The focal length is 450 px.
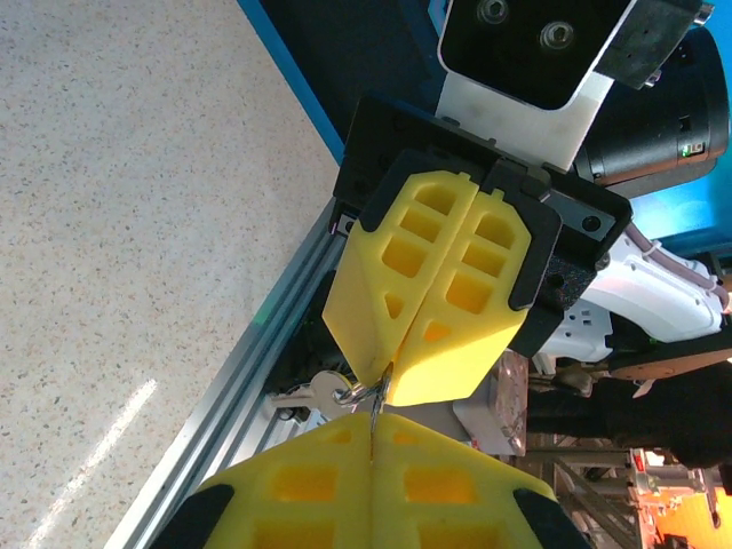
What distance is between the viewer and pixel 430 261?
0.11 meters

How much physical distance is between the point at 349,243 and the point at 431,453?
0.06 metres

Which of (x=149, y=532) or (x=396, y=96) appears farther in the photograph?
(x=396, y=96)

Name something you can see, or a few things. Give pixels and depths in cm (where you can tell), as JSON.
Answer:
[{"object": "key ring", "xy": [382, 384]}, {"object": "pinkish-brown block-shaped padlock", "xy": [503, 407], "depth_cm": 79.4}]

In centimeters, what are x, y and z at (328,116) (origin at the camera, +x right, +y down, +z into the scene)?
(-5.9, -25.1, 70.6)

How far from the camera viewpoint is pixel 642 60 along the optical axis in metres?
0.12

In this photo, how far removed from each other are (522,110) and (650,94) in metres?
0.07

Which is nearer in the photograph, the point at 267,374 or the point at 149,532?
the point at 149,532

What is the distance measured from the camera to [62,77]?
367 mm

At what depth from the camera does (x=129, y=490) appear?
1.141ft

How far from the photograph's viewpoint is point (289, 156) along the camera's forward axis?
0.60m

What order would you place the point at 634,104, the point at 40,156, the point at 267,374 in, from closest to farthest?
1. the point at 634,104
2. the point at 40,156
3. the point at 267,374

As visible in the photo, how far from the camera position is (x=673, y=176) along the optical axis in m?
0.20

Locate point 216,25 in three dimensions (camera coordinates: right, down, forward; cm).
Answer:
(-17.8, -29.7, 52.7)

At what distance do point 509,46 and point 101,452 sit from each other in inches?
14.94

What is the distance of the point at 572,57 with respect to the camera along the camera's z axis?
11.6cm

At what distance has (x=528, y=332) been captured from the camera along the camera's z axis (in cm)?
16.8

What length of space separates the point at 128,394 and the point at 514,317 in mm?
353
